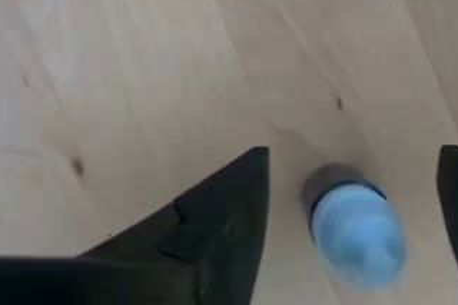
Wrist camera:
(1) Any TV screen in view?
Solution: No
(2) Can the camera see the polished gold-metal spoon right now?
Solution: No
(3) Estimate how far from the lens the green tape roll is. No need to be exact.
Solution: There isn't a green tape roll in this view.
